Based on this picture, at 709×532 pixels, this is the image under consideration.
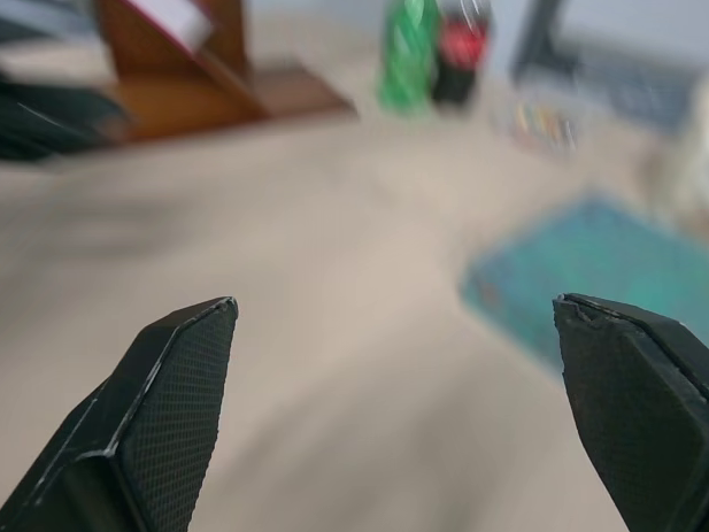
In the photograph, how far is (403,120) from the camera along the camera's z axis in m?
0.511

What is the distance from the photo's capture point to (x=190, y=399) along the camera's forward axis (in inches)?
2.93

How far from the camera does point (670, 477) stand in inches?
2.47

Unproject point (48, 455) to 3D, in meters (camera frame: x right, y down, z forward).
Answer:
(-0.039, 0.024, 0.057)

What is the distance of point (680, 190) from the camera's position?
439 millimetres

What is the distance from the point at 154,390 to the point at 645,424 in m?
0.073

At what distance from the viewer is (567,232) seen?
32.4 cm

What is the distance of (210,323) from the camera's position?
8.7cm

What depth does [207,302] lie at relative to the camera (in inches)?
3.70

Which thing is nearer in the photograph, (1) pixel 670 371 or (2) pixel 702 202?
(1) pixel 670 371

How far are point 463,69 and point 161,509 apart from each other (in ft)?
1.884

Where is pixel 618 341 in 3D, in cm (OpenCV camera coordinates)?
(4.4, 1.3, 7.5)

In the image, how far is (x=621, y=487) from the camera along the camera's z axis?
74mm

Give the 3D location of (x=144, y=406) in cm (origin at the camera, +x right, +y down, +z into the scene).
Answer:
(-2.9, 1.9, 6.2)

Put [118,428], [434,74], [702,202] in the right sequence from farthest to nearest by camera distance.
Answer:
[434,74]
[702,202]
[118,428]

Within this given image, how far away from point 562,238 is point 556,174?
0.531 feet

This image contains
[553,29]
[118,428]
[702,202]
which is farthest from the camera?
[553,29]

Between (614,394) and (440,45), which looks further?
(440,45)

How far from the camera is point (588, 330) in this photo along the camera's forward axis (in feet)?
0.281

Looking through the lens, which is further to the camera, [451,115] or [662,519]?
[451,115]

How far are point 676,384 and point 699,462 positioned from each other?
0.010 metres

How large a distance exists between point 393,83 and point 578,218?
0.311 meters

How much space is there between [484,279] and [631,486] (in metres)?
0.248
